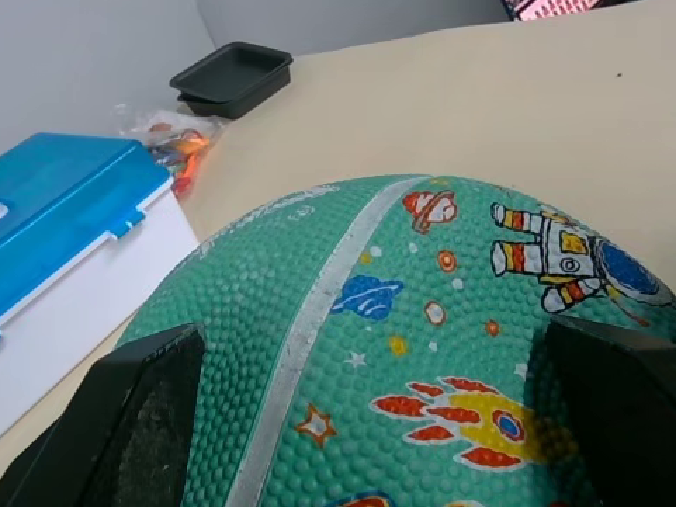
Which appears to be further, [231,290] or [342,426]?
[231,290]

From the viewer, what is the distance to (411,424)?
8.5 cm

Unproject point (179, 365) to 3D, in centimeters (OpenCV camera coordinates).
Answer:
(-2.6, 1.9, 9.0)

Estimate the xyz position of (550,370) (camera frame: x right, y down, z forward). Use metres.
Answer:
(0.037, 0.020, 0.097)

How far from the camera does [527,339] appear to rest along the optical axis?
101mm

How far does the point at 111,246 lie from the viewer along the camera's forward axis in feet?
1.275

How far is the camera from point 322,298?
100 mm

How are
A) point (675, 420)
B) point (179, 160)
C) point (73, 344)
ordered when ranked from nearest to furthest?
point (675, 420) < point (73, 344) < point (179, 160)

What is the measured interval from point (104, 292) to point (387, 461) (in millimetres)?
352

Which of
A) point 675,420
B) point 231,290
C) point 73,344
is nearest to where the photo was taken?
point 675,420

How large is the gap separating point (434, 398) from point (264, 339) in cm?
3.1

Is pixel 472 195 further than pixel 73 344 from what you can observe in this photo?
No

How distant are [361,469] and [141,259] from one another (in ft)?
1.178

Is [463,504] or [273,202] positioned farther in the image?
[273,202]

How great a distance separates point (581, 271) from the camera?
11.3 centimetres

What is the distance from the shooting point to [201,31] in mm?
903

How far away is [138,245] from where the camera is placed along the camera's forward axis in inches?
15.90

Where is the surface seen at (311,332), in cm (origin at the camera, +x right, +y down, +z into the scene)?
(-0.5, 1.4, 9.6)

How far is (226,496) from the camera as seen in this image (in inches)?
3.34

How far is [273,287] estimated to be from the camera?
10.6 centimetres

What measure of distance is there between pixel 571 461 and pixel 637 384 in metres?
0.022
